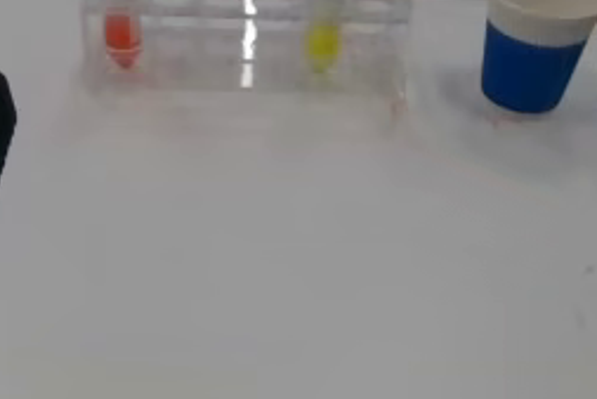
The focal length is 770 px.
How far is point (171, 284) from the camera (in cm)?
43.3
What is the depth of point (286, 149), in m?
0.529
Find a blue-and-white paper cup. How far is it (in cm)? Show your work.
Position in the image: (548, 3)
Edges: (487, 36), (584, 44)
Size in pixels = √((584 - 487)² + (44 - 36)²) = 97 px
Physical size ≈ 6.3 cm
Distance = focal length · physical size / size in pixels = 770 · 6.3 / 97 = 50.0 cm
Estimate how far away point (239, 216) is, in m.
0.477
